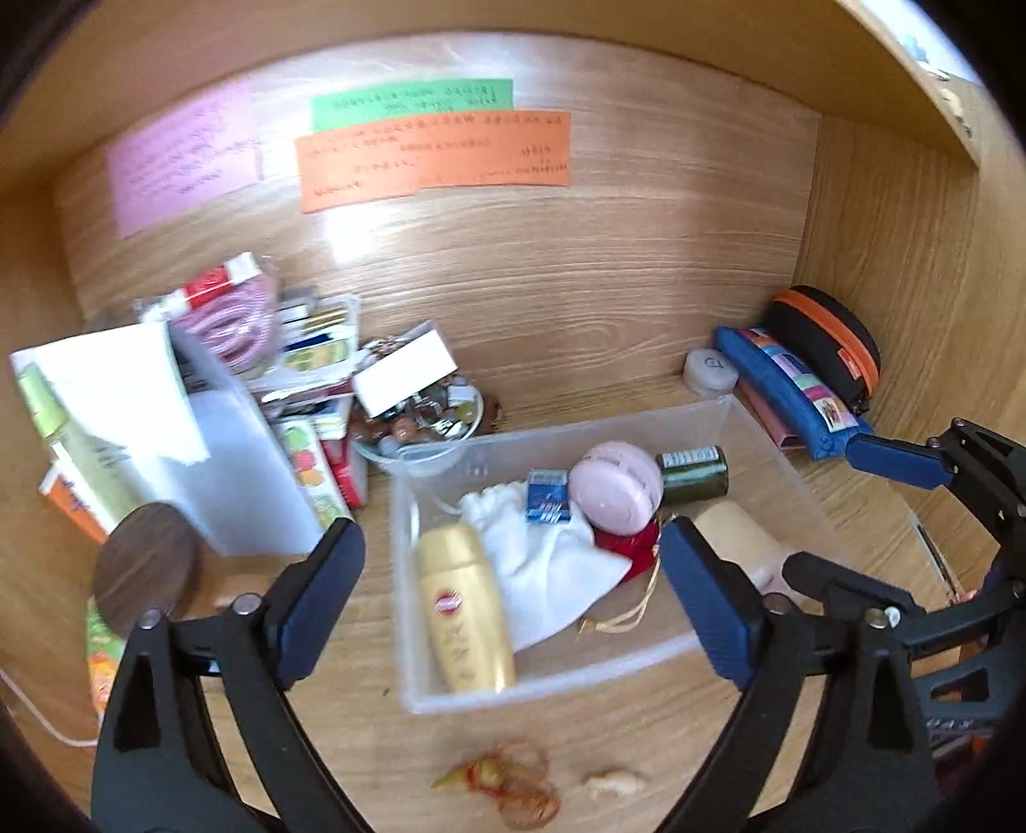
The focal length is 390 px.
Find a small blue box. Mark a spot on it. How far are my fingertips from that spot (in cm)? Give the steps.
Where the fingertips would meet: pixel (512, 517), depth: about 13.1 cm
Small blue box: pixel (548, 503), depth: about 23.2 cm
Ahead = object depth - fingertip depth = 23.2 - 13.1 = 10.1 cm
Right of the fingertips: about 2.2 cm
Down from the fingertips: about 1.8 cm
Total distance = sqrt(ahead^2 + right^2 + down^2) = sqrt(10.1^2 + 2.2^2 + 1.8^2) = 10.5 cm
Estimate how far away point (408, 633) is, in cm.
15.7
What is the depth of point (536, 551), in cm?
21.5
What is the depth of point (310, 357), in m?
0.22
